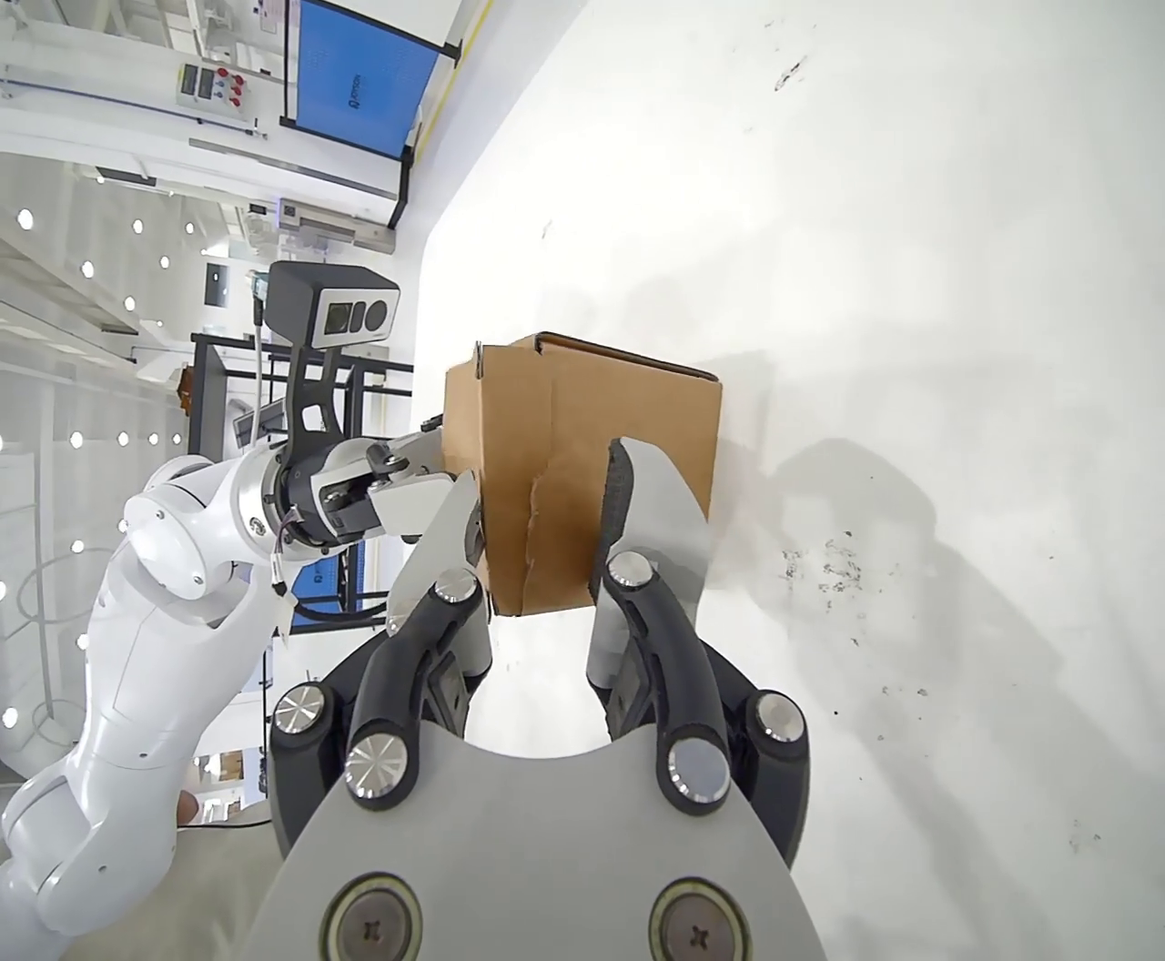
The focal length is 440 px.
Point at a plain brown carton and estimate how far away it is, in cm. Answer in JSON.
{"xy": [535, 411], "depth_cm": 12.4}
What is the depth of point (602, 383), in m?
0.132
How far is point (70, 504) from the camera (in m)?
4.032
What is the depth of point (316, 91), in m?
2.668
